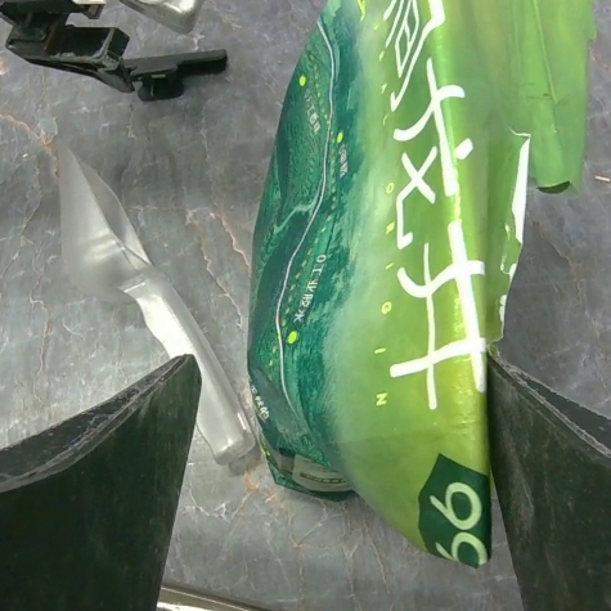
Cropping slivers off the image's lower edge, which object is lost sooner, the scoop at column 112, row 270 or the green printed pouch at column 431, row 122? Answer in JSON.
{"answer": "the scoop"}
Suppose the scoop at column 112, row 270 gets towed away from the green printed pouch at column 431, row 122. Which side of the scoop at column 112, row 270 is at the front, left or right? Answer in JSON.
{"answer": "left"}
If the image is covered over from the bottom upward, is the scoop at column 112, row 270 hidden before the green printed pouch at column 431, row 122? Answer in JSON.
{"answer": "yes"}
Would a coin placed midway between the green printed pouch at column 431, row 122 and the scoop at column 112, row 270 be on the right of the scoop at column 112, row 270 in the photo? Answer in JSON.
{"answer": "yes"}
